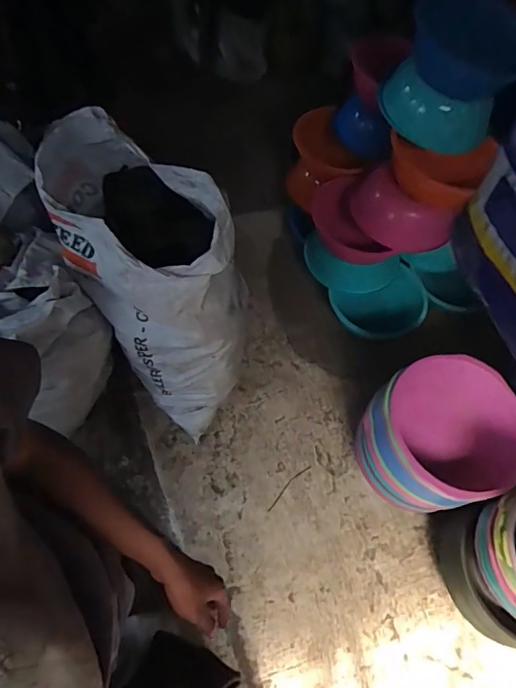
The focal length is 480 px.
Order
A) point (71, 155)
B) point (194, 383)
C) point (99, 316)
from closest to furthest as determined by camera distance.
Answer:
1. point (71, 155)
2. point (99, 316)
3. point (194, 383)

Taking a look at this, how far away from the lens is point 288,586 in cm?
140.5

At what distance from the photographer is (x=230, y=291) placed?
3.843 ft

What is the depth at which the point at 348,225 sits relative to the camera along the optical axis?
5.217 feet

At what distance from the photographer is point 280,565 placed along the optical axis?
1.431 meters

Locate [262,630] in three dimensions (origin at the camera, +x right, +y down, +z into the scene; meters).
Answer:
(0.013, 0.802, 1.346)

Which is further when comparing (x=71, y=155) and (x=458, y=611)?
(x=458, y=611)

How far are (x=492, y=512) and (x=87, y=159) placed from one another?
126.1cm

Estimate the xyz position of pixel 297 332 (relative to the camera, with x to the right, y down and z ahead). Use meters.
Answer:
(0.143, -0.043, 1.756)

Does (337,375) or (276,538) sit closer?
(276,538)

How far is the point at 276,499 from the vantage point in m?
1.502

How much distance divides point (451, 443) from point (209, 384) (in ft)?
2.355

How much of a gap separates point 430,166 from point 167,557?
1362mm

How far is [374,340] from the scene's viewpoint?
174.4 cm

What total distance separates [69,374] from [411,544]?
3.700ft

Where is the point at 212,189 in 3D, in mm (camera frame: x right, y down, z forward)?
(-99, -338, 1056)

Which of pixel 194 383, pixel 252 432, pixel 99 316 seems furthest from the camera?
pixel 252 432

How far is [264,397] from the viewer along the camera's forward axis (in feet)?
5.367

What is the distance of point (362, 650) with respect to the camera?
4.384ft

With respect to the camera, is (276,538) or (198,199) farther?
(276,538)

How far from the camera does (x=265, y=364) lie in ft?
5.542

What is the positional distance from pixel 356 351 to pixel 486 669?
3.337 ft

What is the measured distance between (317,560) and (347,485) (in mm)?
244
